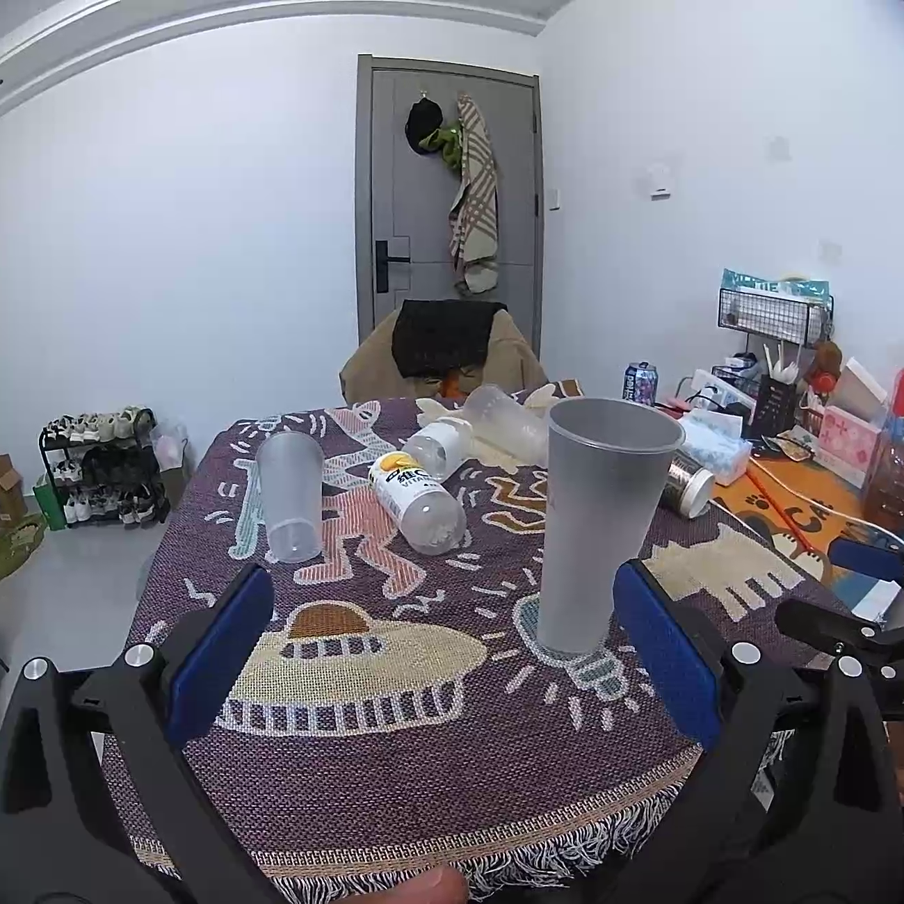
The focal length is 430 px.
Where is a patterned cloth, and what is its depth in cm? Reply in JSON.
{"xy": [373, 752], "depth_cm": 22.1}
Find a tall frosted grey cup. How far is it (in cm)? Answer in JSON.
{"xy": [595, 522], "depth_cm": 23.6}
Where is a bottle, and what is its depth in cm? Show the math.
Location: (418, 501)
Opposite edges: (395, 526), (438, 482)
Apparent size = √((438 - 395)² + (526 - 482)²) = 62 px
Actual size ≈ 6.0 cm
Depth = focal length × actual size / apparent size = 430 × 6.0 / 62 = 41.6 cm
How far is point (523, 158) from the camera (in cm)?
170.8
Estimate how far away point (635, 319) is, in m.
1.372
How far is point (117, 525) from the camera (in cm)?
164.3
